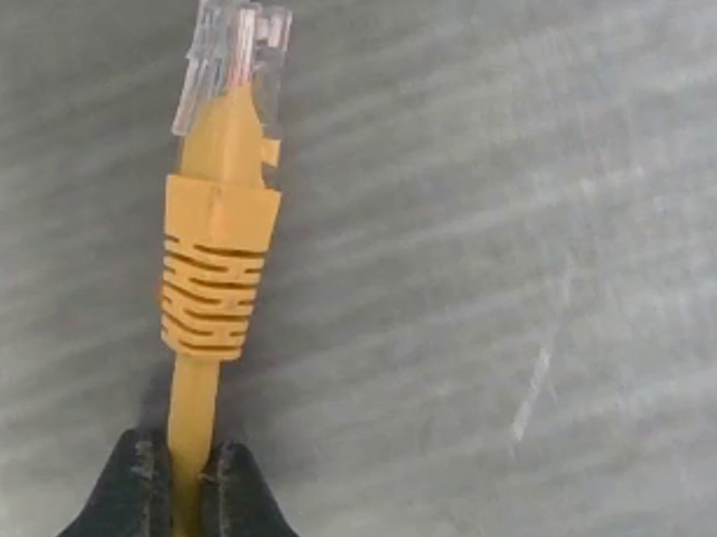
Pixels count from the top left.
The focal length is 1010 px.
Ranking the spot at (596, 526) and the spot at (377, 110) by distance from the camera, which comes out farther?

the spot at (596, 526)

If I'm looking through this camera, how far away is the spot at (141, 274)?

139 millimetres

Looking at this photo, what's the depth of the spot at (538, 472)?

153 millimetres

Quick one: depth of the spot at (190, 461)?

127 millimetres

